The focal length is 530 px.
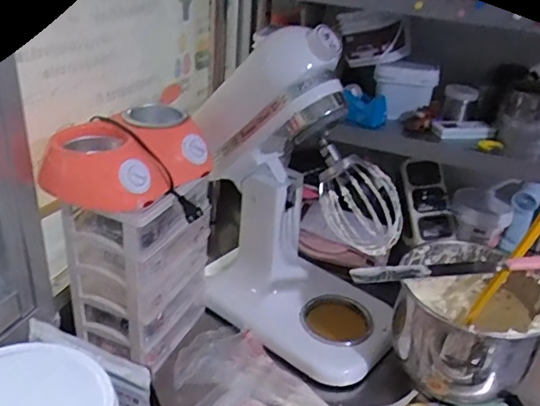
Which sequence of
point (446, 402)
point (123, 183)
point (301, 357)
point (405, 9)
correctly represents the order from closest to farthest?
point (123, 183), point (446, 402), point (301, 357), point (405, 9)

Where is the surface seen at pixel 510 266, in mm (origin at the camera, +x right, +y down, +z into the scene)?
(374, 99, 822)

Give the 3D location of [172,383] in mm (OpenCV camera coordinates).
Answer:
(-155, 287, 841)

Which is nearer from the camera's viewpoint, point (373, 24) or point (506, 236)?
point (373, 24)

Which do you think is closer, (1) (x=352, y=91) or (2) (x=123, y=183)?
(2) (x=123, y=183)

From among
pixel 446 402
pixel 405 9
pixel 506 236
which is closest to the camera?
pixel 446 402

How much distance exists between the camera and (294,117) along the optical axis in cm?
80.7

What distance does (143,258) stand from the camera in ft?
2.425

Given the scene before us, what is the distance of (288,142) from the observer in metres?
0.854

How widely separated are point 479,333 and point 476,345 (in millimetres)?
42

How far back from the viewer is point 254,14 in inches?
51.23

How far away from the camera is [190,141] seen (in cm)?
77.8

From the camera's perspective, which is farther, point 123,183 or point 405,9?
point 405,9

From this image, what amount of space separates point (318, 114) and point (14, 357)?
0.521 meters

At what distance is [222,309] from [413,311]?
354mm

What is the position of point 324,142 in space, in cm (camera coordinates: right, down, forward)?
(8.8, -9.8, 84.7)

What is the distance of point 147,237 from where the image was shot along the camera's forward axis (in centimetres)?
73.2

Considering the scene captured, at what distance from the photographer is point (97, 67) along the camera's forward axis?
35.00 inches

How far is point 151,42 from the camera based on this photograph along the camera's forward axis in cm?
97.1

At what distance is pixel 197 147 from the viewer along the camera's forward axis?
0.783 meters

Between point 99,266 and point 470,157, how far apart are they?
67.4 cm

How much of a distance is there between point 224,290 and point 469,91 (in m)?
0.618

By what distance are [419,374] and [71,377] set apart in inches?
19.36
